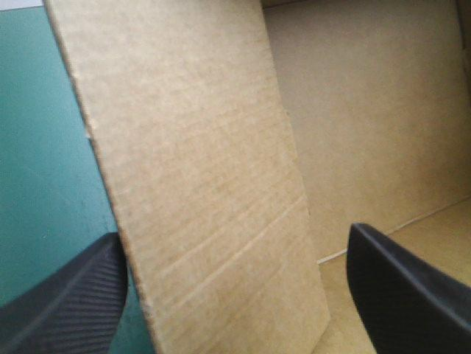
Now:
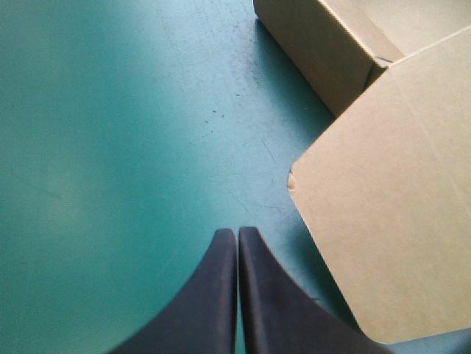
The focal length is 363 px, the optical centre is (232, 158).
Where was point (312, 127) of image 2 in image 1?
out of view
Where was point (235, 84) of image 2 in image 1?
out of view
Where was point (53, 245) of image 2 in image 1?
out of view
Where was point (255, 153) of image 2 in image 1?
out of view
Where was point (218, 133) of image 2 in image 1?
out of view
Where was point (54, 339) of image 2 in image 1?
out of view
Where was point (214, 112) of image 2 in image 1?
out of view
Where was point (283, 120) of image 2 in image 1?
out of view
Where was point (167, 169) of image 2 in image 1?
out of view
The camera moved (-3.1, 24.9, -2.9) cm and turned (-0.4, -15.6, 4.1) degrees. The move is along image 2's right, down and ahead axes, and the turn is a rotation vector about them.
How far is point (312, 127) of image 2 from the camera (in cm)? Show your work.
Same point in image 1: out of view, so can't triangulate
Estimated depth ≈ 33.1 cm
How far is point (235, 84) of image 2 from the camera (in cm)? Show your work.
Same point in image 1: out of view, so can't triangulate
Estimated depth ≈ 36.0 cm
